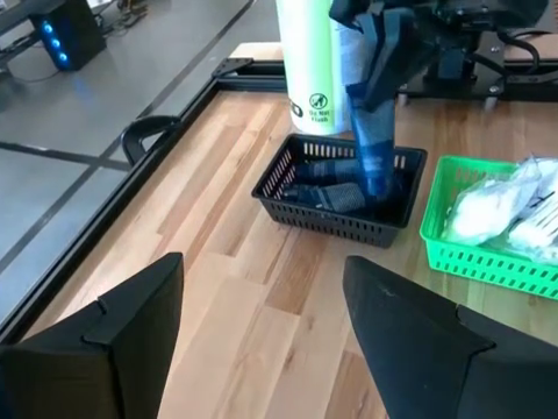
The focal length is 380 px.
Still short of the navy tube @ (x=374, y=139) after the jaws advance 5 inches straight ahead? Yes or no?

Yes

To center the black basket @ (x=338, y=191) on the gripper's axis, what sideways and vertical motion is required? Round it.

Right by 0.11 metres / down by 0.06 metres

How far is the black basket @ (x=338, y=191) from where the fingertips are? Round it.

0.32 metres

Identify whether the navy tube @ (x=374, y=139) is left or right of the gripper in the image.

Right

